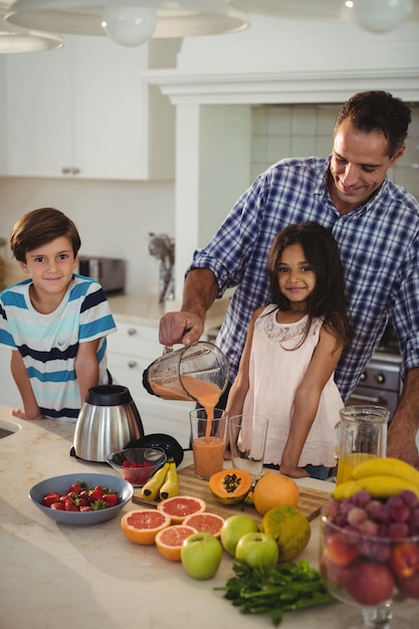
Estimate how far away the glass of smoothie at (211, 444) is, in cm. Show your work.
Edges: (203, 408), (203, 479)
Real span ≈ 15.3 cm
Span in the image = 479 − 408 = 71 px
Focal length ≈ 810 px
Distance from the camera = focal length × real span ÷ span in the image = 810 × 15.3 ÷ 71 = 174.5 cm
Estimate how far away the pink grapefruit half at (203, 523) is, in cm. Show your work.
Edges: (186, 518), (222, 527)
Real span ≈ 6.9 cm
Span in the image = √((222 − 186)² + (527 − 518)²) = 37 px
Distance from the camera = focal length × real span ÷ span in the image = 810 × 6.9 ÷ 37 = 151.1 cm
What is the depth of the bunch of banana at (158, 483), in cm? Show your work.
Edges: (166, 462), (166, 499)
Real span ≈ 7.5 cm
Span in the image = 499 − 462 = 37 px
Distance from the camera = focal length × real span ÷ span in the image = 810 × 7.5 ÷ 37 = 164.2 cm
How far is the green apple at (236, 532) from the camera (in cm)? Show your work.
Edges: (251, 517), (223, 548)
Real span ≈ 7.3 cm
Span in the image = √((251 − 223)² + (548 − 517)²) = 42 px
Distance from the camera = focal length × real span ÷ span in the image = 810 × 7.3 ÷ 42 = 140.8 cm
